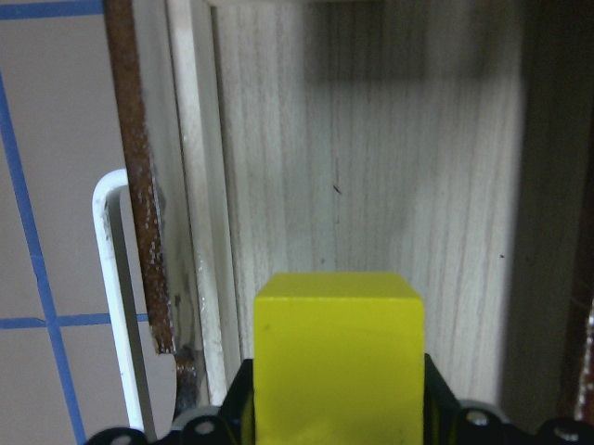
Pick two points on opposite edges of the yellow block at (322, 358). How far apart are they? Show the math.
True size ≈ 5.1 cm
Opposite edges: (254, 358), (422, 358)
Apparent size = 422 − 254 = 168 px
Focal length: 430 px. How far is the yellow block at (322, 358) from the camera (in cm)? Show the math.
Distance = focal length × true size / apparent size = 430 × 5.1 / 168 = 13.1 cm
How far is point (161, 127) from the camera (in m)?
0.151
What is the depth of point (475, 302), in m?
0.234
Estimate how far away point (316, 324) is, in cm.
13.3
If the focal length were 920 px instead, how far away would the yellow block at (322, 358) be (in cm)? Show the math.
Distance = focal length × true size / apparent size = 920 × 5.1 / 168 = 27.9 cm
